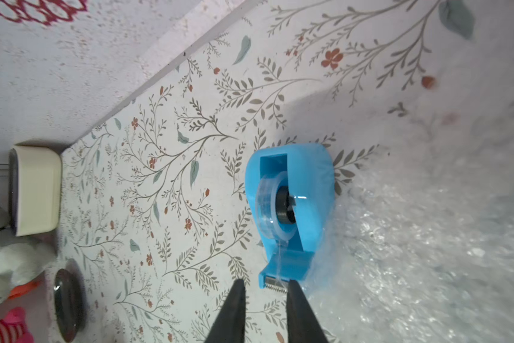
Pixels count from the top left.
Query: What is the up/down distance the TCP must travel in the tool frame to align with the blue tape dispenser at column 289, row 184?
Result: From the hand camera's perspective, the blue tape dispenser is offset from the gripper centerline by 1.1 in up.
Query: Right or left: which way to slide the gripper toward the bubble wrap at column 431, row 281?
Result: For alignment with the bubble wrap, the direction of travel is right.
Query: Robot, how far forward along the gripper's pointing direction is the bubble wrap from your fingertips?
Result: The gripper's remaining advance to be level with the bubble wrap is 0.9 in.
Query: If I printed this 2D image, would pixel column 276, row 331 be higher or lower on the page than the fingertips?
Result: In the 2D image, pixel column 276, row 331 appears lower than the fingertips.
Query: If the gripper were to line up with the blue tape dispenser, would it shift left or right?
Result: To grasp the blue tape dispenser, the jaws have to slide right.
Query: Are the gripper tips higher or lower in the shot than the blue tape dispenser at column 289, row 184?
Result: The gripper tips are lower in the shot.
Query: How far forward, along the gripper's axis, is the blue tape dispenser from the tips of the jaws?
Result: The forward offset of the blue tape dispenser from the gripper's fingertips along the gripper's pointing direction is 2.0 in.
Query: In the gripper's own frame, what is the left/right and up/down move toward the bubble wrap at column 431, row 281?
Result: To center the bubble wrap at column 431, row 281 on the tool axis, the gripper moves 4.0 in right and 0.9 in down.
